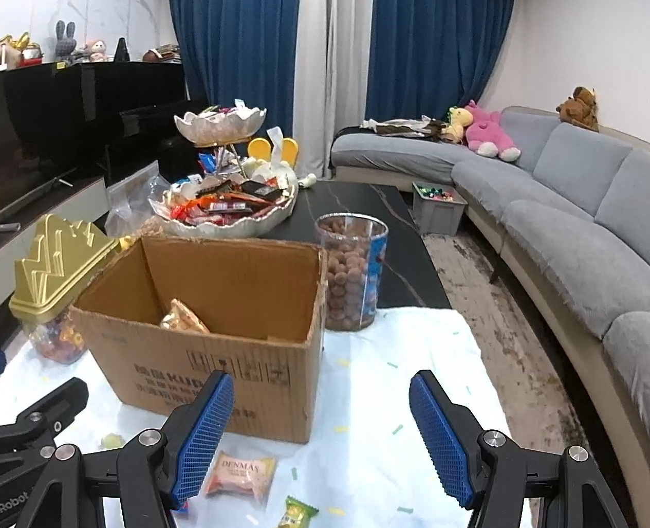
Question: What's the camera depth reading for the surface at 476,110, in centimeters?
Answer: 216.6 centimetres.

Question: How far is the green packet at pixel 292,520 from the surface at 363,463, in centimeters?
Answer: 9.4 centimetres.

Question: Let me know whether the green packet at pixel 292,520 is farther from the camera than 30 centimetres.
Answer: No.

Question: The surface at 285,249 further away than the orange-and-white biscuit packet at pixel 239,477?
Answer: Yes.

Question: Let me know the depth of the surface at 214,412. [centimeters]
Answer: 9.2 centimetres.

